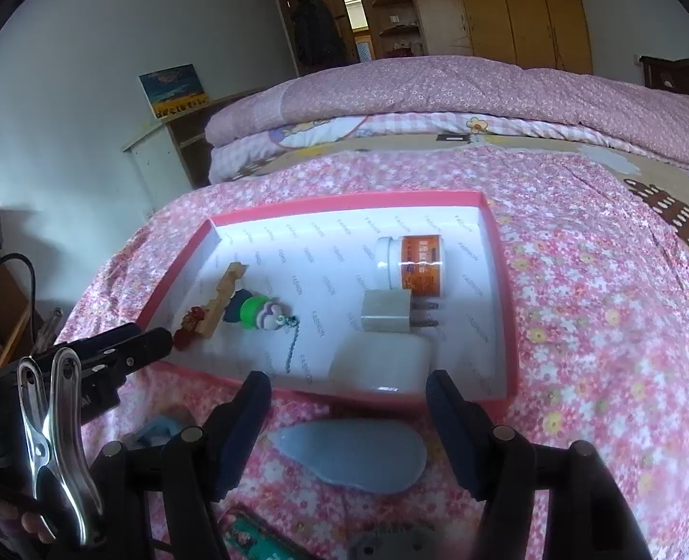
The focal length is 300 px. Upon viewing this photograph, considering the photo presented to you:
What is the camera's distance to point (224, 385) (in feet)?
0.585

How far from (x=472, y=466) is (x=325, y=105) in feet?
2.460

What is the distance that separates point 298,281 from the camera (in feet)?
0.775

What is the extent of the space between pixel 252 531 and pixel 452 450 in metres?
0.119

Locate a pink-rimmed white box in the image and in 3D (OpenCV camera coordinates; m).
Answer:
[350,202], at (0.005, -0.070, 0.260)

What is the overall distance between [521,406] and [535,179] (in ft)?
1.047

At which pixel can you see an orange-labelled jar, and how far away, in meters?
(414, 265), 0.170 meters

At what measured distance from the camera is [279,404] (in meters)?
0.168

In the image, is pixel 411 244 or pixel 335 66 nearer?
pixel 411 244

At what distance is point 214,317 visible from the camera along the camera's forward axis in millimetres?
223

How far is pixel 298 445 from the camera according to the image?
0.444 ft

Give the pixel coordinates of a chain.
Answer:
(254,310)

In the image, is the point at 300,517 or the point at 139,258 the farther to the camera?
the point at 139,258

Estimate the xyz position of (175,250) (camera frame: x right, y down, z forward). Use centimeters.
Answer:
(-23.9, -4.5, 36.7)

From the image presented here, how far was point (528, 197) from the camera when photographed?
28.8 cm

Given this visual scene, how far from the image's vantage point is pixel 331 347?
0.187m

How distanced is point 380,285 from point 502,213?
16.0 centimetres

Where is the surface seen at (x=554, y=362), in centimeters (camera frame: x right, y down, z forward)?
(12.7, 4.8, 14.0)

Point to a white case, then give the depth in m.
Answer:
[381,363], 0.152 m

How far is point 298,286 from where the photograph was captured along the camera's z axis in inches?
9.15

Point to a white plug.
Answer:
[388, 313]

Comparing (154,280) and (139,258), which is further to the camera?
(139,258)
